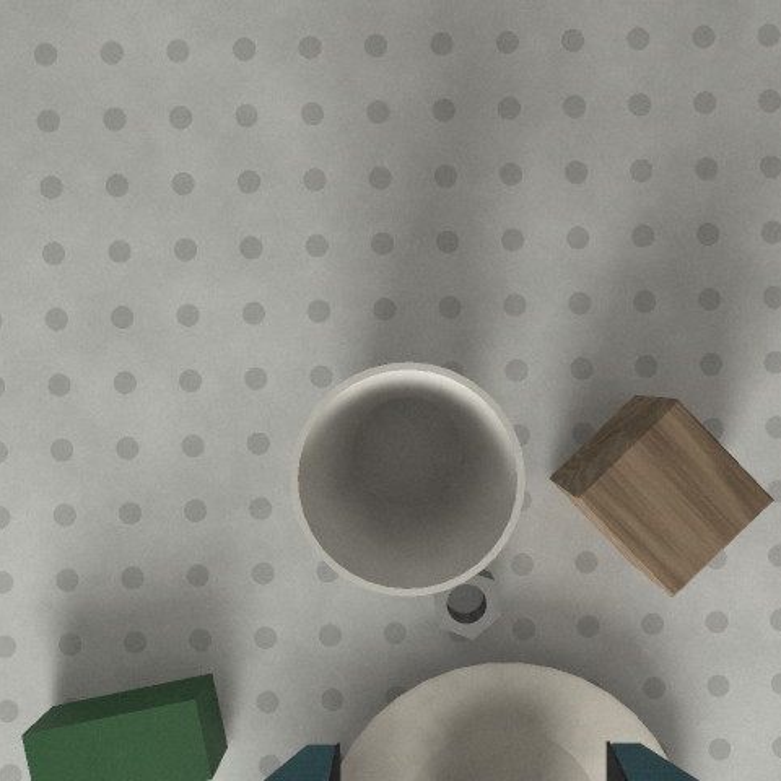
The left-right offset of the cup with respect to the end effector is 1.8 centimeters to the left.
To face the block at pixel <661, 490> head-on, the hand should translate 9.6 centimeters to the right and 2.4 centimeters up.
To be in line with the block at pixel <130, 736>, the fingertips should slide 15.3 centimeters to the left.
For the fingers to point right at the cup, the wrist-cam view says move up.
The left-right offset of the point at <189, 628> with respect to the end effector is 13.4 centimeters to the left.
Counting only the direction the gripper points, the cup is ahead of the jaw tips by 23.5 centimeters.
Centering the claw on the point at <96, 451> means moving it 18.2 centimeters to the left and 3.2 centimeters up.
